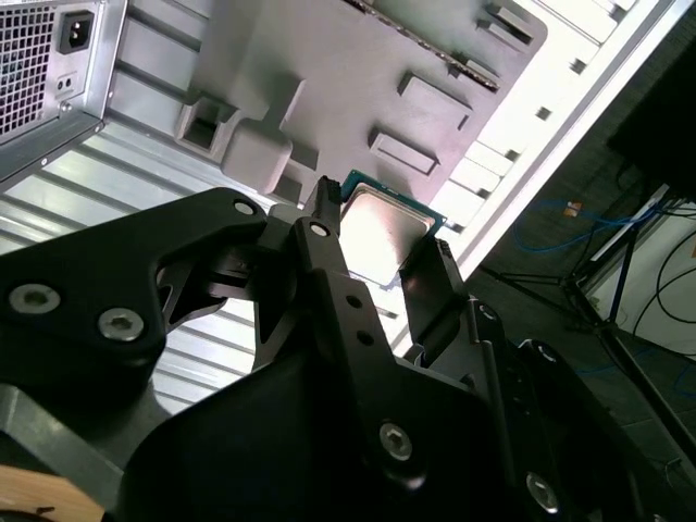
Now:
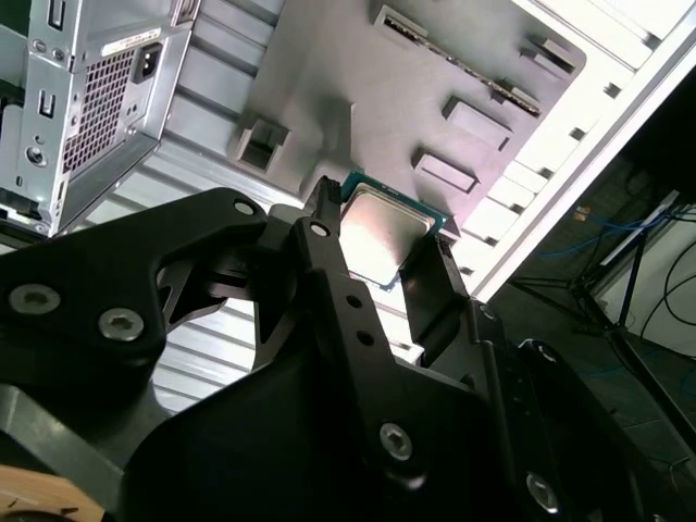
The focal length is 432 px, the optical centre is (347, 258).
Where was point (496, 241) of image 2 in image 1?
[463, 228]
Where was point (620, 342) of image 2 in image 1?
[610, 339]
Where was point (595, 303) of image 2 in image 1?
[586, 301]
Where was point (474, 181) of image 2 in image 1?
[434, 162]
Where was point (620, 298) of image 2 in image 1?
[611, 295]
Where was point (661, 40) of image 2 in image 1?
[626, 12]
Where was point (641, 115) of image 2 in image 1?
[608, 93]
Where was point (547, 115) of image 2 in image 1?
[509, 92]
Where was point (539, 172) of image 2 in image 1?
[505, 154]
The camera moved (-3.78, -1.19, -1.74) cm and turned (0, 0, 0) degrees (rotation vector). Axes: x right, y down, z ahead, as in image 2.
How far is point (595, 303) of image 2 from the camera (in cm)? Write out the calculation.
Match in image 1: (586, 301)
Lens distortion: small
Without the rotation = (586, 301) rotated by (0, 0, 0) degrees = (586, 301)
Disparity in x = 586 − 595 = -9 px, too small to triangulate
Depth ≈ 127.1 cm
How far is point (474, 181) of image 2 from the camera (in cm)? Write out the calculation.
Match in image 1: (434, 162)
Lens distortion: small
Without the rotation = (434, 162) rotated by (0, 0, 0) degrees = (434, 162)
Disparity in x = 434 − 474 = -40 px
Pixels from centre = 434 − 347 = 87 px
Depth = (focal length × move right − pixels from centre × move ahead) / disparity = (432 × (-3.78) − 87 × (-1.74)) / (-40) = (-1632.96 − (-151.38)) / (-40) = -1481.58 / (-40) = 37.0 cm
